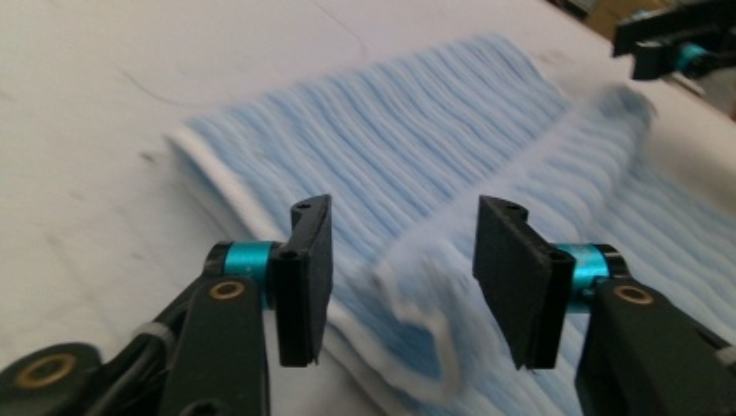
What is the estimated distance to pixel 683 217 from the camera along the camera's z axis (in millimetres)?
241

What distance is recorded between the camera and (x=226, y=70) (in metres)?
0.193

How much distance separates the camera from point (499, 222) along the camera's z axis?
92 millimetres

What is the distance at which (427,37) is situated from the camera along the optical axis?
0.295 meters

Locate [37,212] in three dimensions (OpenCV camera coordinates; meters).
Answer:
(-0.105, 0.001, 0.119)

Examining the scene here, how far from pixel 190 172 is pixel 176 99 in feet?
0.153

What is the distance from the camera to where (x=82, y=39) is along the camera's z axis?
0.568ft

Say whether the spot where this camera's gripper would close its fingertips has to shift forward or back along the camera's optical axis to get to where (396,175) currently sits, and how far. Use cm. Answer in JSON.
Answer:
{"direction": "forward", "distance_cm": 6.4}

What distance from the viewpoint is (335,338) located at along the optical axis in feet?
0.341

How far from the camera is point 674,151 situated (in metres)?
0.308

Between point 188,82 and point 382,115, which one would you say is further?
point 382,115

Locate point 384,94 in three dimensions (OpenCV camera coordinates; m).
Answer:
(0.009, -0.064, 0.213)

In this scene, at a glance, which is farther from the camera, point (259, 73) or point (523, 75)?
point (523, 75)

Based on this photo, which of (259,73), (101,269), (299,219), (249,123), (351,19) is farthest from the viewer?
(351,19)

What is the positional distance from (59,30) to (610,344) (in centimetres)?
23.6

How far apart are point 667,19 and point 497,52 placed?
105 mm

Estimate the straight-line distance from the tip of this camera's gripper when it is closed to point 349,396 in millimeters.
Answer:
52

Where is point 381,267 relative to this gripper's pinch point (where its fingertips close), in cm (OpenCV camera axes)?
(-0.6, 1.1, 0.2)

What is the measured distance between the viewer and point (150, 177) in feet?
0.456

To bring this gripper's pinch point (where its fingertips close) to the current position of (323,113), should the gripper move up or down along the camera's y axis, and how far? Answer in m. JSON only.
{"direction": "up", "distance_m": 0.055}

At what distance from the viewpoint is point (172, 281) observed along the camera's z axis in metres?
0.118

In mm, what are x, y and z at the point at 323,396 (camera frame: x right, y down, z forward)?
(-13, 56, 112)

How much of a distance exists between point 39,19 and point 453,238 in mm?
210

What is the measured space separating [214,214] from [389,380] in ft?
0.268

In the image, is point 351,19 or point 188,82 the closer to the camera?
point 188,82

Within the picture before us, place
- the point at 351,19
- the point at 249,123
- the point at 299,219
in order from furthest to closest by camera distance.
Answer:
the point at 351,19 → the point at 249,123 → the point at 299,219

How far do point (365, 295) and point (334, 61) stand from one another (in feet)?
0.537
